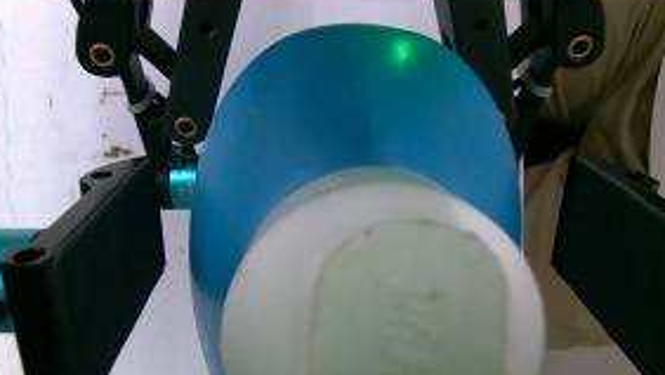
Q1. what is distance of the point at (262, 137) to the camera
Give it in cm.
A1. 8.6 cm

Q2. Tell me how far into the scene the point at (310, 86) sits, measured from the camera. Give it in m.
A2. 0.086 m

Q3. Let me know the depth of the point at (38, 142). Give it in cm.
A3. 28.7 cm

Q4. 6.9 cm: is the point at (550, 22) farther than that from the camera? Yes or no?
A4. Yes

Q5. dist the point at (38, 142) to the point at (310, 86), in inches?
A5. 10.2 in

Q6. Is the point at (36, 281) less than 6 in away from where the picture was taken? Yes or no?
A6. Yes

